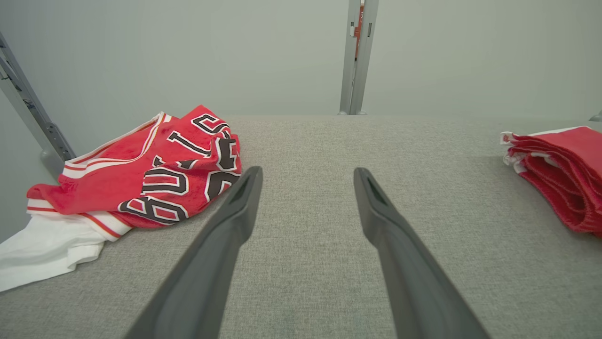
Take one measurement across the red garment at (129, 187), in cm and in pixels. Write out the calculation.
Real size ≈ 18.2 cm
Endpoints: (71, 218), (233, 134)
Size in the image = sqrt((233 - 71)^2 + (218 - 134)^2) = 182 px
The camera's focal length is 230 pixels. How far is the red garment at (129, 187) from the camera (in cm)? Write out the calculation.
Depth = focal length * real size / size in the image = 230 * 18.2 / 182 = 23.0 cm
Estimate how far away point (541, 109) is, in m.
0.79
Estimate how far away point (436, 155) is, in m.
0.31
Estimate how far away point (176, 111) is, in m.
0.74
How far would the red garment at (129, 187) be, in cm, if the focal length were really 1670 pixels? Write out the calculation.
Depth = focal length * real size / size in the image = 1670 * 18.2 / 182 = 167.0 cm
